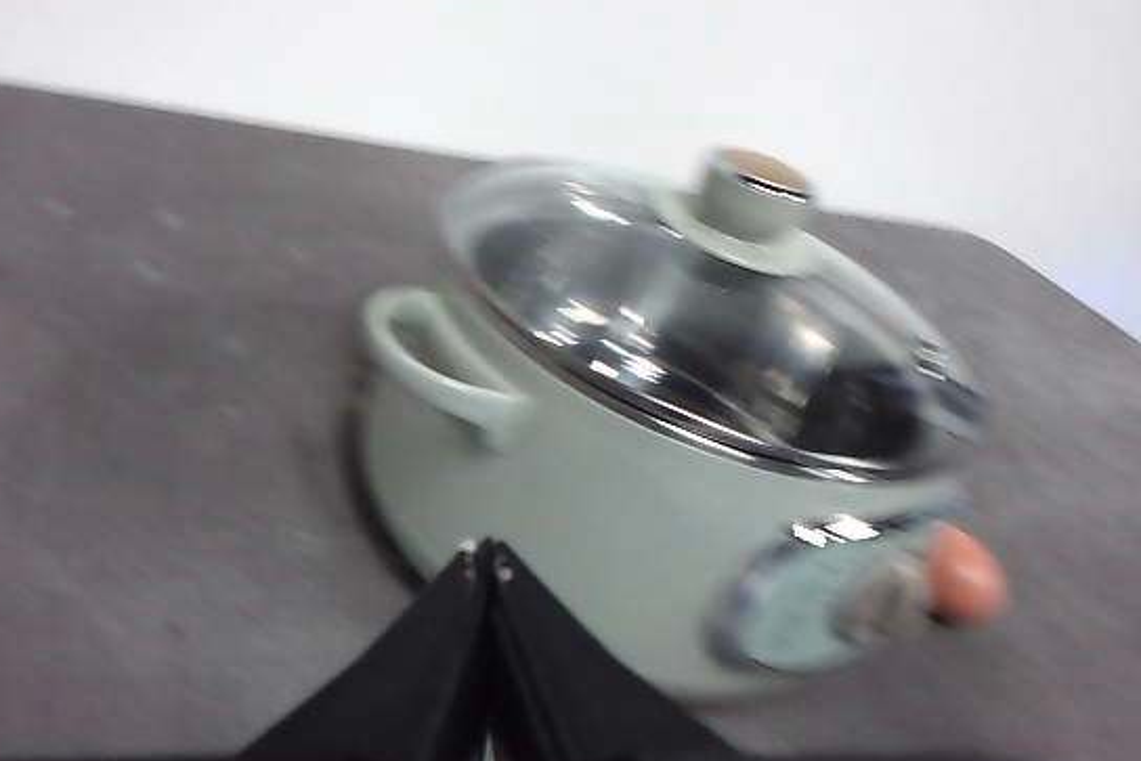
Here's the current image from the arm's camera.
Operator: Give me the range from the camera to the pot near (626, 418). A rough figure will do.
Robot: 31 cm.
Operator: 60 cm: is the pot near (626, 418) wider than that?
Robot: No.
